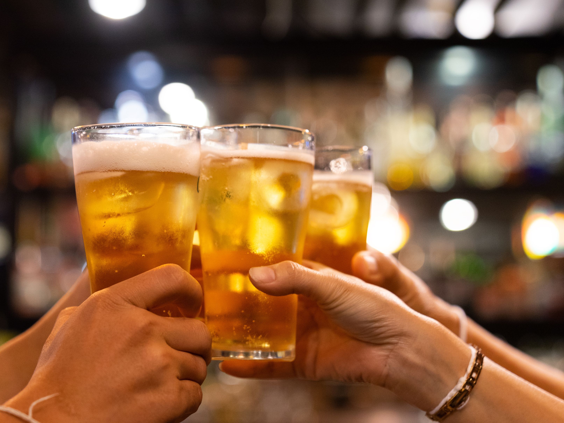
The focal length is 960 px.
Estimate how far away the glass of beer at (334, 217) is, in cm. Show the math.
Opposite edges: (348, 146), (333, 268)
Actual span ≈ 9.0 cm
Span in pixels = √((348 - 333)² + (268 - 146)²) = 123 px
Depth = focal length · actual span / span in pixels = 960 · 9.0 / 123 = 70.2 cm
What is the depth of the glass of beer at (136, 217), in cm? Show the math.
Opposite edges: (96, 124), (96, 291)
Actual span ≈ 10.1 cm
Span in pixels = 291 - 124 = 167 px
Depth = focal length · actual span / span in pixels = 960 · 10.1 / 167 = 58.1 cm
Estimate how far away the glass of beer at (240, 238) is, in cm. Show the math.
Opposite edges: (258, 124), (249, 358)
Actual span ≈ 14.9 cm
Span in pixels = √((258 - 249)² + (358 - 124)²) = 234 px
Depth = focal length · actual span / span in pixels = 960 · 14.9 / 234 = 61.1 cm
